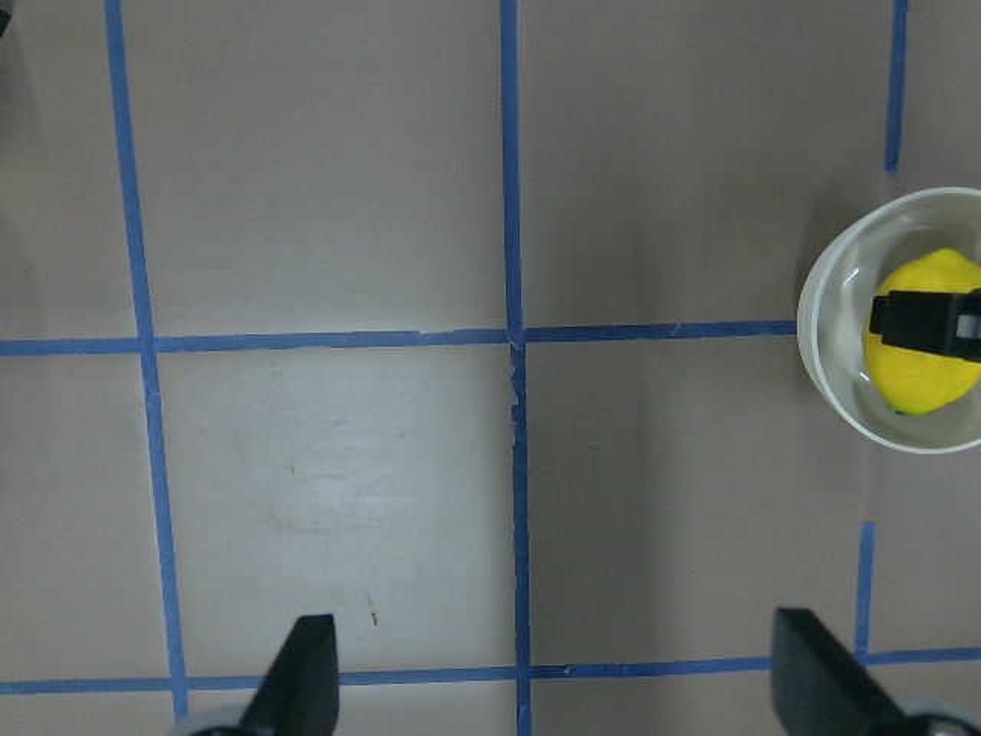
Up or down relative to the camera picture to get the arm pointing at the bowl at column 908, row 229? Reply in plain English.
Answer:
Looks like up.
Up or down relative to the camera picture to get the arm pointing at the lemon at column 917, row 382? Reply in plain English.
Answer:
Looks like up.
distance left right from fingers to the lemon at column 917, row 382? Reply in plain English.
Answer:
Approximately 23.5 cm to the right.
Tell me if the bowl at column 908, row 229 is further right than the fingers.
Answer:
Yes.
Robot, how far forward along the gripper's axis is the lemon at column 917, row 382 from your fingertips? Reply in plain English.
Answer:
Something like 26.4 cm.
